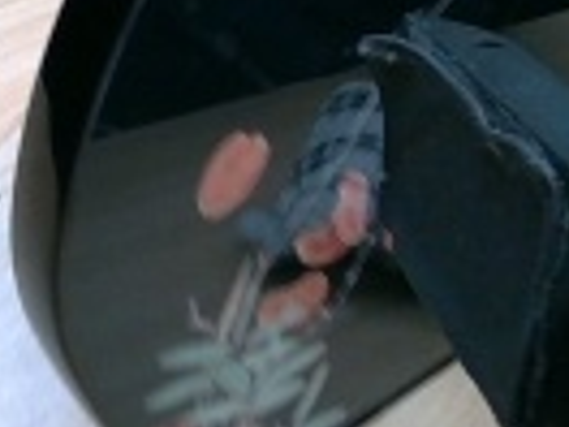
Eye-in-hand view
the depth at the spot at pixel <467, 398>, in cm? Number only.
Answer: 29
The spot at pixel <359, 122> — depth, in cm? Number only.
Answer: 18
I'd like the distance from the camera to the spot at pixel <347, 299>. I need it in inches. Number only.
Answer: 9
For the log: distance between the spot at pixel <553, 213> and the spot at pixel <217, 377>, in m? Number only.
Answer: 0.13
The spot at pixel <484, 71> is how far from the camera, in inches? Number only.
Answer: 4
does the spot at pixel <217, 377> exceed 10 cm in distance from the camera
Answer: Yes
